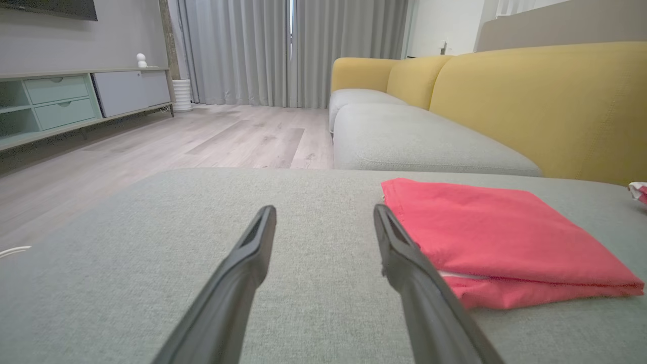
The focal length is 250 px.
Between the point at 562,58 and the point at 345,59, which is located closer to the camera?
the point at 562,58

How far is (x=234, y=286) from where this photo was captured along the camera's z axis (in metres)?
0.067

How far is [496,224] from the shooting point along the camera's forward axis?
24.6 cm

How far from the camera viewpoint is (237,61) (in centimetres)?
338.1

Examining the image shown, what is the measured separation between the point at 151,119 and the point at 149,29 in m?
1.063

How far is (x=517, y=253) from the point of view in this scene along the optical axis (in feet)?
0.717

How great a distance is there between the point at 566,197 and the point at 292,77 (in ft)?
11.722

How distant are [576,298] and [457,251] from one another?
0.113 m

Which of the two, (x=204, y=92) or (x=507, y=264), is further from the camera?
(x=204, y=92)

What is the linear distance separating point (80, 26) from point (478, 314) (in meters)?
2.972

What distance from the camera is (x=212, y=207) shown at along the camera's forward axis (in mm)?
322

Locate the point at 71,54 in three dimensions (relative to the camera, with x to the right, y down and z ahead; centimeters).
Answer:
(-193.7, -106.0, 177.3)

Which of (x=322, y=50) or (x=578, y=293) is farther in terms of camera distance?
(x=322, y=50)

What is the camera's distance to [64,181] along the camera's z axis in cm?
119.7

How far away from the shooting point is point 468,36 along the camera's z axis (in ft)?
5.505

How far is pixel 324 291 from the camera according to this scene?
209mm

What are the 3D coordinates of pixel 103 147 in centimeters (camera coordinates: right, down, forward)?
(-154.5, -31.4, 167.7)
